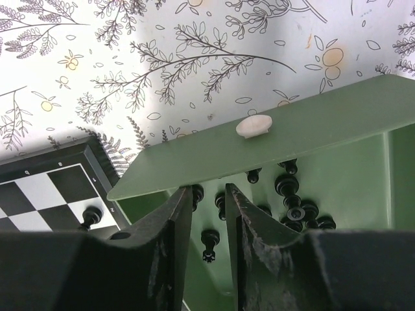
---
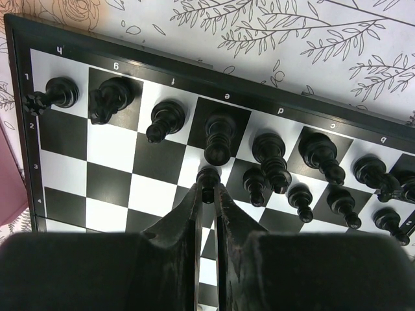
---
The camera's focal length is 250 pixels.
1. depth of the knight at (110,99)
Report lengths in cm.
About 13.2 centimeters
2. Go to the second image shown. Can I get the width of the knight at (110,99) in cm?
About 1.6 centimeters
